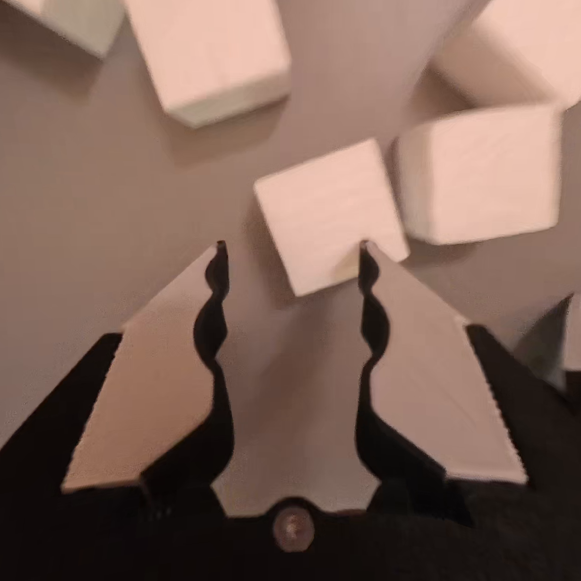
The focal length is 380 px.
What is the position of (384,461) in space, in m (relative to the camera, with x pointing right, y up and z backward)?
(0.018, -0.032, -0.072)

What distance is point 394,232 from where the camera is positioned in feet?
0.495

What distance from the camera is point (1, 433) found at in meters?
0.234

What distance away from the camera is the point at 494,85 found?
0.157 m

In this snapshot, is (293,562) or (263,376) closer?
(293,562)

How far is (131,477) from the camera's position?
63 mm

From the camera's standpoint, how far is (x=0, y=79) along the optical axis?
180 millimetres

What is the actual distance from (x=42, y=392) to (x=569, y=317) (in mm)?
295

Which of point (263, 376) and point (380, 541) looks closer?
point (380, 541)

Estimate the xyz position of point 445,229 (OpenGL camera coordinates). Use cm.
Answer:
(6.2, 2.4, -15.0)

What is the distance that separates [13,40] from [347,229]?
17.8 centimetres

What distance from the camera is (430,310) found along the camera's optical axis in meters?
0.100

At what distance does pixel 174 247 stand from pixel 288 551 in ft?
0.569

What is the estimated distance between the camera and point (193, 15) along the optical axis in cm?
13.1

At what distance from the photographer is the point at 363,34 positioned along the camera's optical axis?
175 mm

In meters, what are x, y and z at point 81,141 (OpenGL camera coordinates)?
(-0.102, 0.073, -0.188)

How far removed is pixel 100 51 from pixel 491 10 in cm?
16.0

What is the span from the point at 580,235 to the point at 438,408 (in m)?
0.186

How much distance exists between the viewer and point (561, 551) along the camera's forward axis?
0.053m

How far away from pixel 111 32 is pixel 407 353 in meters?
0.186
